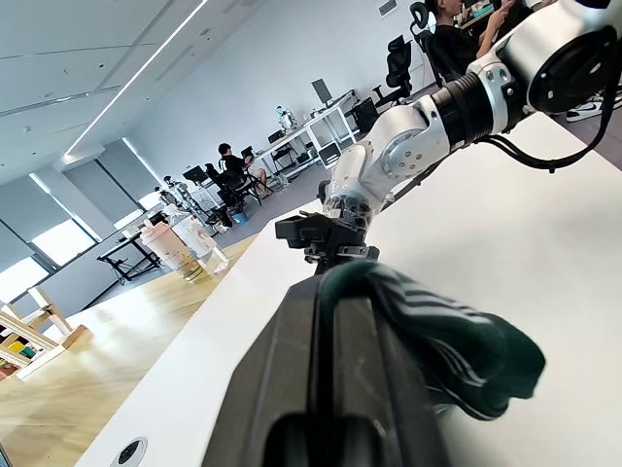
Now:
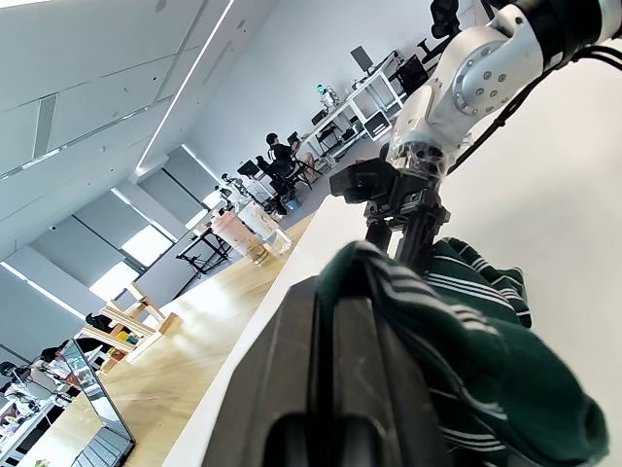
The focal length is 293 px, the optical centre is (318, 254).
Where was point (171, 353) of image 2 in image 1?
[74, 373]
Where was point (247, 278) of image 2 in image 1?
[176, 294]
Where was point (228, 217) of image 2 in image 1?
[161, 228]
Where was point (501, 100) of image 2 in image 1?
[417, 171]
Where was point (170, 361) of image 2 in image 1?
[71, 382]
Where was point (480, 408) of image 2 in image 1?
on the gripper
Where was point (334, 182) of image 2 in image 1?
moved
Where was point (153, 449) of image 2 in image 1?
out of view
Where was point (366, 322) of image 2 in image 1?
on the gripper
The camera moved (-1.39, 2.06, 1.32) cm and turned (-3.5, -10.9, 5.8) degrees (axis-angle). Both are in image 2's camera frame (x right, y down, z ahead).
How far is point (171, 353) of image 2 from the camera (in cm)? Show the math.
Match in image 1: (74, 373)
Lens distortion: small
With the camera's turn undone = (74, 373) rotated by (3.5, 10.9, -5.8) degrees = (170, 358)
Parallax in y = 358 - 353 = 5 px, too small to triangulate
Depth by eye: about 86.3 cm
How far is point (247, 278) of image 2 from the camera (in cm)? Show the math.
Match in image 1: (176, 294)
Lens distortion: small
With the camera's turn undone = (176, 294) rotated by (3.5, 10.9, -5.8) degrees = (244, 284)
Parallax in y = 284 - 278 = 6 px, too small to triangulate
Depth by eye: about 89.3 cm
